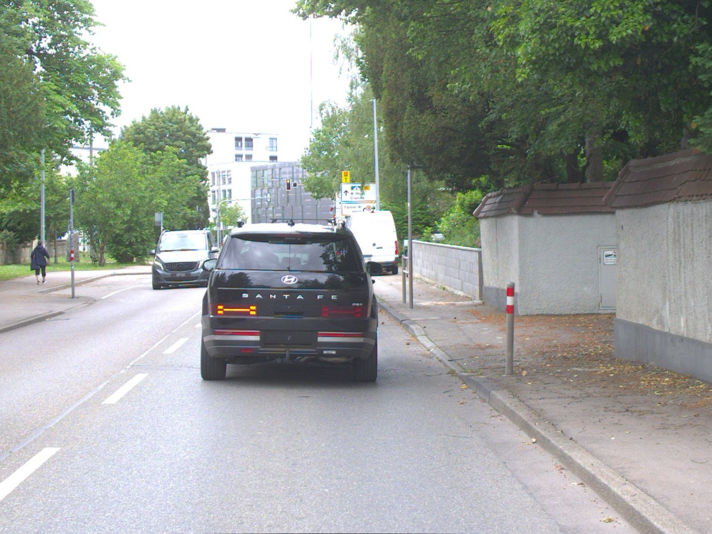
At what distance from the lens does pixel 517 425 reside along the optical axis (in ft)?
42.2

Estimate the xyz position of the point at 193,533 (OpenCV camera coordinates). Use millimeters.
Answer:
(-868, 1413, 8113)

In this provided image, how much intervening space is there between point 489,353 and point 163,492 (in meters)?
11.2

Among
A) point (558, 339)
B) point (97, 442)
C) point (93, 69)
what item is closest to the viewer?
point (97, 442)

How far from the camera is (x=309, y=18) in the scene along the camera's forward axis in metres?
19.2

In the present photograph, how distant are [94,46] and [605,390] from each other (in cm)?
4781

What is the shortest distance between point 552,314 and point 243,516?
18.4 m

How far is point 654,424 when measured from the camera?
38.3 ft

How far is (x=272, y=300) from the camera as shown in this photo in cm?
1513

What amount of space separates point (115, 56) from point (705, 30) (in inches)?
1929

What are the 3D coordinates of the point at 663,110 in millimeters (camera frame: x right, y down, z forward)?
(2717, -1373, 13519)

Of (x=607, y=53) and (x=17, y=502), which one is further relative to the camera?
(x=607, y=53)

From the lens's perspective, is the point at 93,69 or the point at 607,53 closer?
the point at 607,53

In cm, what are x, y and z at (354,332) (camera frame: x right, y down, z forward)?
(-2, 64, 1521)

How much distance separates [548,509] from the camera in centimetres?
891

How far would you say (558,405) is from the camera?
13.3 meters

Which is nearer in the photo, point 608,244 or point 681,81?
point 681,81

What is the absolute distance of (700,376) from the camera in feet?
48.9

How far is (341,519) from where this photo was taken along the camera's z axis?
8.54 m

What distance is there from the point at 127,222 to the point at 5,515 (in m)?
72.0

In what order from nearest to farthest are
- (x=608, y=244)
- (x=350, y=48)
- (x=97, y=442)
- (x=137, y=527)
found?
(x=137, y=527) < (x=97, y=442) < (x=608, y=244) < (x=350, y=48)

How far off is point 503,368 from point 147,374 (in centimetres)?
413

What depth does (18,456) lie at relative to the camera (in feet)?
35.2
